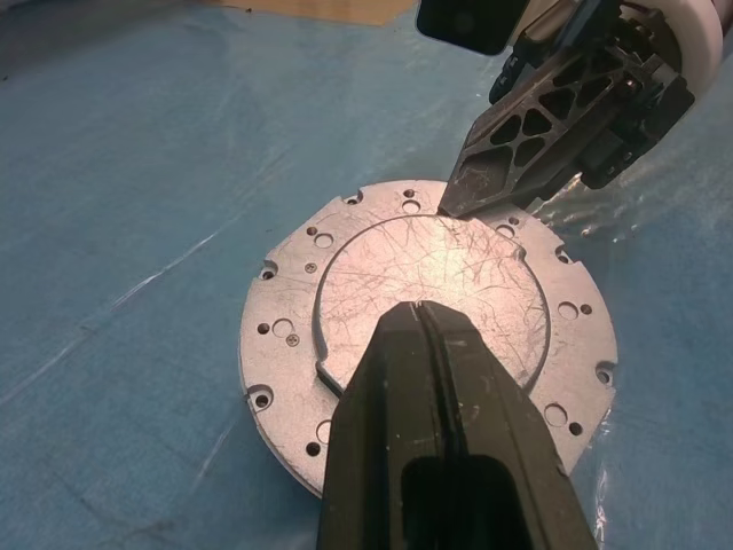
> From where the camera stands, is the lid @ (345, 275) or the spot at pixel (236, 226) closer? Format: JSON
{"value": "lid @ (345, 275)"}
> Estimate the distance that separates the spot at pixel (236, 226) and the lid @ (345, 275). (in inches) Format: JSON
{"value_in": 3.9}
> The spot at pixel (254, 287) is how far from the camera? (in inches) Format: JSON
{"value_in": 4.8}
